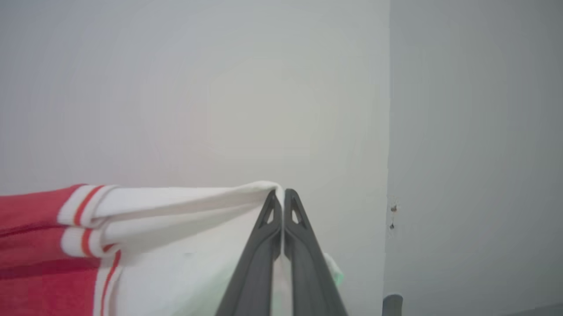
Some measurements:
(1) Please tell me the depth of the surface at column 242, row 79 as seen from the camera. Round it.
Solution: Its depth is about 35 centimeters.
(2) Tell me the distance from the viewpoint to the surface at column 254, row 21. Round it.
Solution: Estimated at 34 centimeters.
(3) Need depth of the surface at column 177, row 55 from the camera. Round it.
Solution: Maybe 33 centimeters.
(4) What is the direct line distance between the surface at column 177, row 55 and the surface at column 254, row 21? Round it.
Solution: It comes to 13 centimeters.
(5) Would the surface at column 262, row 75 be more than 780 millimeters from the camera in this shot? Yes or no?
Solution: No
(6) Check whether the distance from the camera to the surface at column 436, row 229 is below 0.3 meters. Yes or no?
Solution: No
